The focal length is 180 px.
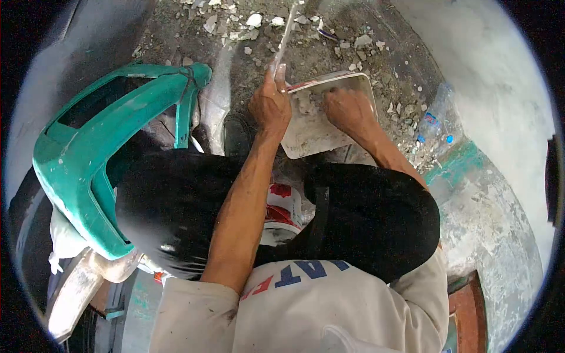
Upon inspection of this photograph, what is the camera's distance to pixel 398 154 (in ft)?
0.943

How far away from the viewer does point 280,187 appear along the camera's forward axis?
0.684 m

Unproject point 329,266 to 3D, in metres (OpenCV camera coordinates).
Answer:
(0.058, 0.109, 0.207)

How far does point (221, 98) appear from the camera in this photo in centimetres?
47.2

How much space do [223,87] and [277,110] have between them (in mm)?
247

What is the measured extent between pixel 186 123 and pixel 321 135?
1.203ft

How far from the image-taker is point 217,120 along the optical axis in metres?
0.520

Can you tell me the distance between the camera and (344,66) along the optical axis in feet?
1.306

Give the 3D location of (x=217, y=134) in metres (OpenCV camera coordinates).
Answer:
(-0.218, -0.151, 0.554)

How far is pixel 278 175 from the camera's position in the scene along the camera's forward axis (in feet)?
2.238

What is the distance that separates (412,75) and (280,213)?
0.621 metres

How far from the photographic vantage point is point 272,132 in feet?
1.117

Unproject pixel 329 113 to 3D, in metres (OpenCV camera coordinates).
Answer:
(0.093, -0.136, 0.341)

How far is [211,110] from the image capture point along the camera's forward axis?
50.0 centimetres

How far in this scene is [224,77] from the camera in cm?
43.3

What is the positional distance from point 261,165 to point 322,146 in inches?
7.64

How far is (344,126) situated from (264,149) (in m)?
0.161

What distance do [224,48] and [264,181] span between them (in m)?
0.378
